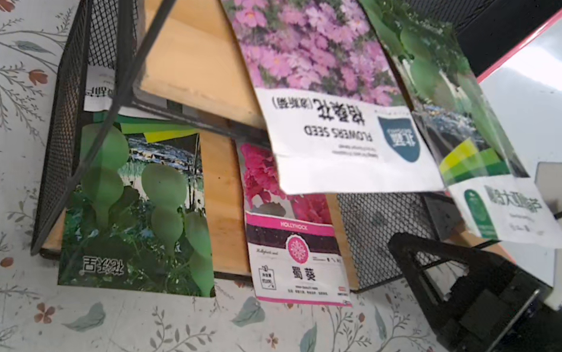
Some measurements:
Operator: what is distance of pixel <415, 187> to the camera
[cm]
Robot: approximately 20.9 centimetres
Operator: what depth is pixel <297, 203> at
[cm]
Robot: approximately 37.7 centimetres
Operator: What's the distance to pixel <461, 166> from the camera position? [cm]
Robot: approximately 24.8 centimetres
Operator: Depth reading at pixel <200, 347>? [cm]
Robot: approximately 28.4 centimetres
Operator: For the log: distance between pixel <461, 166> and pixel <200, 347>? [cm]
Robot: approximately 19.6 centimetres
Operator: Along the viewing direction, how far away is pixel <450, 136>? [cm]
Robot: approximately 25.7 centimetres
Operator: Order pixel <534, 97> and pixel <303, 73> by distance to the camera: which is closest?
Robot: pixel <303, 73>
